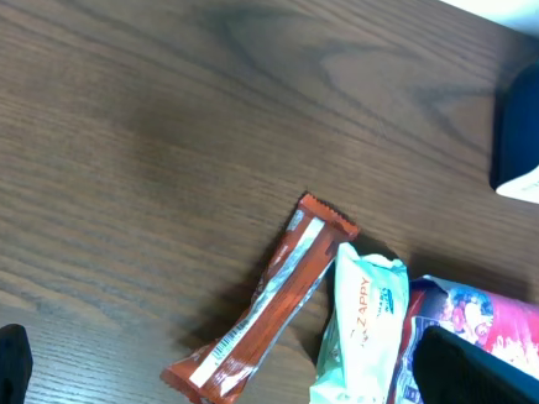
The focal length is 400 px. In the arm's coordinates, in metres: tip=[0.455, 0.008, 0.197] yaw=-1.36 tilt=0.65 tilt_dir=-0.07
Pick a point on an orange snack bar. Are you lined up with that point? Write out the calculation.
Orange snack bar: pixel (209, 377)
Spot straight below the gripper: (160, 297)
Offset right in the image ≈ 0.030 m
Offset up in the image ≈ -0.047 m
Image right, in the arm's axes = (cos(yaw), sin(yaw)) = (cos(-1.36), sin(-1.36)) = (0.209, -0.978)
Image up, in the arm's axes = (-sin(yaw), cos(yaw)) = (0.978, 0.209)
Move = offset right × image right + offset up × image up = 0.030 × (0.209, -0.978) + (-0.047) × (0.978, 0.209) = (-0.040, -0.039) m
Goal = tip + move = (0.455, 0.008) + (-0.040, -0.039) = (0.415, -0.031) m
Length of the move = √((-0.040)² + (-0.039)²) = 0.056 m
Lined up (within 0.02 m)? 0.056 ≥ 0.02, so no
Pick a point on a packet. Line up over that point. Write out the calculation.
Packet: pixel (357, 357)
Spot straight below the gripper: (160, 297)
Offset right in the image ≈ 0.126 m
Offset up in the image ≈ -0.036 m
Image right, in the arm's axes = (cos(yaw), sin(yaw)) = (cos(-1.36), sin(-1.36)) = (0.209, -0.978)
Image up, in the arm's axes = (-sin(yaw), cos(yaw)) = (0.978, 0.209)
Move = offset right × image right + offset up × image up = 0.126 × (0.209, -0.978) + (-0.036) × (0.978, 0.209) = (-0.009, -0.131) m
Goal = tip + move = (0.455, 0.008) + (-0.009, -0.131) = (0.446, -0.123) m
Length of the move = √((-0.009)² + (-0.131)²) = 0.131 m
Already lined up (within 0.02 m)? 0.131 ≥ 0.02, so no
